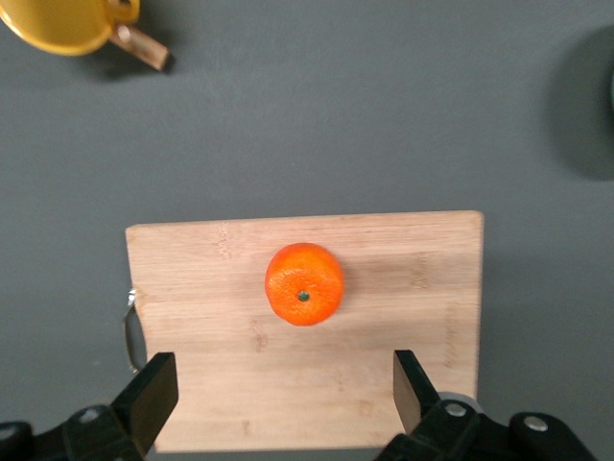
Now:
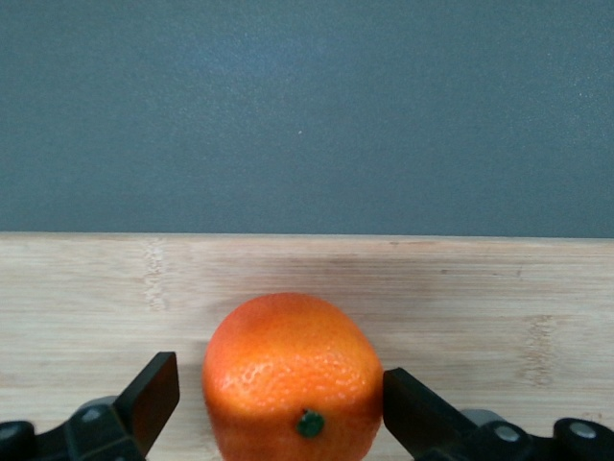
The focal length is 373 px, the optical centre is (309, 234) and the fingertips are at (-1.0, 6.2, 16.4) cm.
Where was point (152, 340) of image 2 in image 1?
[223, 274]
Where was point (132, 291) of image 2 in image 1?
[212, 250]
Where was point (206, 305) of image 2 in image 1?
[249, 255]
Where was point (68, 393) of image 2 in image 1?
[182, 304]
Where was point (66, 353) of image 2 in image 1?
[180, 283]
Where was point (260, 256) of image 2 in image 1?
[275, 229]
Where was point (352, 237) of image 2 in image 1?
[321, 217]
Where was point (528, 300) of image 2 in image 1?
[413, 244]
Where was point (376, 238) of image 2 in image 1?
[333, 216]
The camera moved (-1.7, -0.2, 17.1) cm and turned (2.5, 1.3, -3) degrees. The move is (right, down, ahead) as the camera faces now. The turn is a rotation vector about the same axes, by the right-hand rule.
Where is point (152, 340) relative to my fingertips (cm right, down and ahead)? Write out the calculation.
In image 1: (223, 274)
Lens distortion: small
With the camera's turn undone = (223, 274) rotated by (-2.5, -1.3, 3) degrees = (211, 286)
Disparity in x = 211 - 152 = 59 px
Pixels from centre = 211 - 309 = -98 px
Depth = (focal length * move right - pixels from centre * move ahead) / disparity = (373 * (-1.7) - (-98) * 17.1) / 59 = (-634.1 - (-1675.8)) / 59 = 1041.7 / 59 = 17.7 cm
Right of the camera = (x - centre x) * depth / focal length = (152 - 309) * 17.7 / 373 = -7.5 cm
Down from the camera = (y - centre y) * depth / focal length = (340 - 234) * 17.7 / 373 = 5.0 cm
Offset = (right, down, depth) - fingertips = (-7.5, 5.0, 17.7) - (-1.0, 6.2, 16.4) = (-6.5, -1.2, 1.3) cm
If I closed now, would that point be between the fingertips? no
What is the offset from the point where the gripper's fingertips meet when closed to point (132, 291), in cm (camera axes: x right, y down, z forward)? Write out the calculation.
In image 1: (212, 250)
Lens distortion: small
With the camera's turn undone = (212, 250) rotated by (-2.5, -1.3, 3) degrees = (202, 261)
Disparity in x = 202 - 132 = 70 px
Pixels from centre = 202 - 309 = -107 px
Depth = (focal length * move right - pixels from centre * move ahead) / disparity = (373 * (-1.7) - (-107) * 17.1) / 70 = (-634.1 - (-1829.7)) / 70 = 1195.6 / 70 = 17.1 cm
Right of the camera = (x - centre x) * depth / focal length = (132 - 309) * 17.1 / 373 = -8.1 cm
Down from the camera = (y - centre y) * depth / focal length = (291 - 234) * 17.1 / 373 = 2.6 cm
Offset = (right, down, depth) - fingertips = (-8.1, 2.6, 17.1) - (-1.0, 6.2, 16.4) = (-7.1, -3.6, 0.7) cm
If I closed now, would that point be between the fingertips? no
